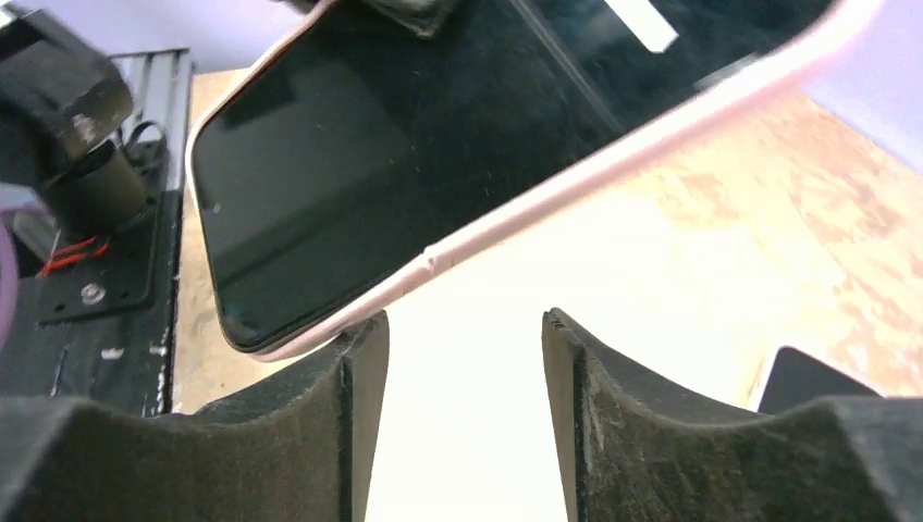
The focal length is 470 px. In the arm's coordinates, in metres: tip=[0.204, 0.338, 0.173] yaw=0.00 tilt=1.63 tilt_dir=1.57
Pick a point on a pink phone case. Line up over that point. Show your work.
Pink phone case: pixel (783, 67)
Where the gripper would land: (465, 316)
Error right in the picture ≈ 0.048 m
Error up in the picture ≈ -0.018 m (measured parallel to the ground, though from here the point appears above the landing spot)
Picture right, in the arm's axes = (cos(yaw), sin(yaw)) = (cos(0.00), sin(0.00)) = (1.000, 0.000)
Picture up, in the arm's axes = (-sin(yaw), cos(yaw)) = (0.000, 1.000)
Move = error right * picture right + error up * picture up = 0.048 * (1.000, 0.000) + (-0.018) * (0.000, 1.000) = (0.048, -0.018) m
New position = tip + move = (0.204, 0.338) + (0.048, -0.018) = (0.252, 0.320) m
Length of the move = sqrt(0.048^2 + (-0.018)^2) = 0.051 m
Already lined up (within 0.02 m)? 0.051 >= 0.02, so no
